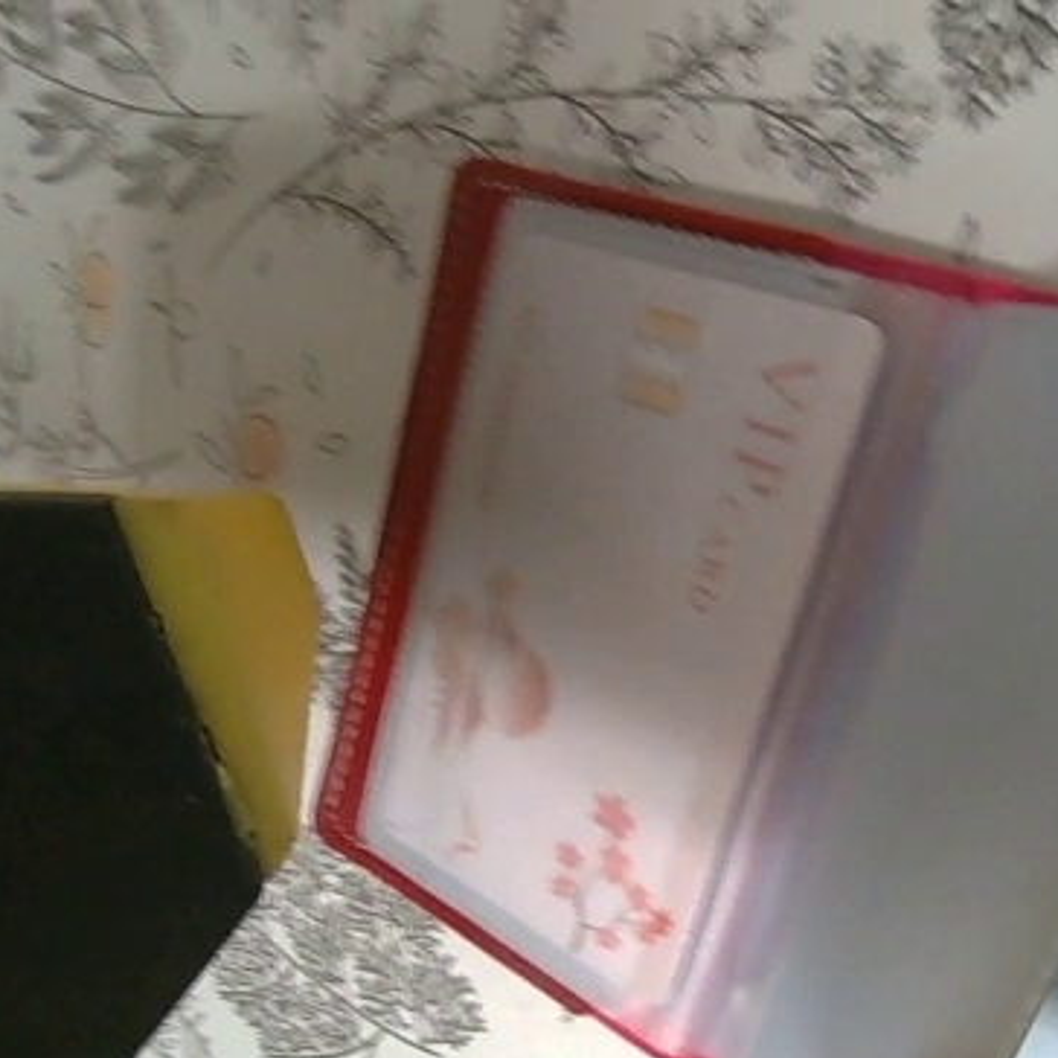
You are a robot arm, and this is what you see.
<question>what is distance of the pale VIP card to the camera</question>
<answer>138mm</answer>
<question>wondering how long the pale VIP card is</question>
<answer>91mm</answer>
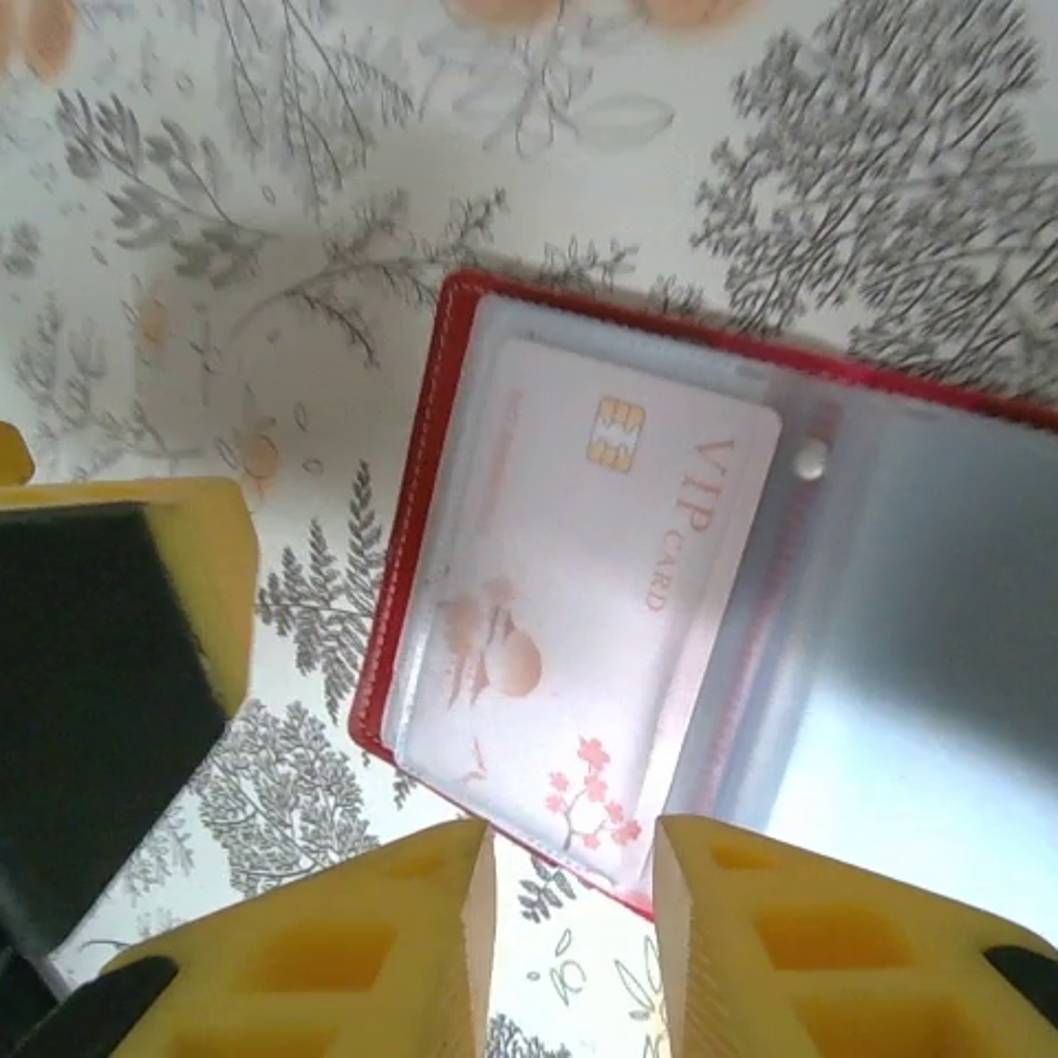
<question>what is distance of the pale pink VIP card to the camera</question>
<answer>160mm</answer>
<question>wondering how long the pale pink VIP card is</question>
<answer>94mm</answer>
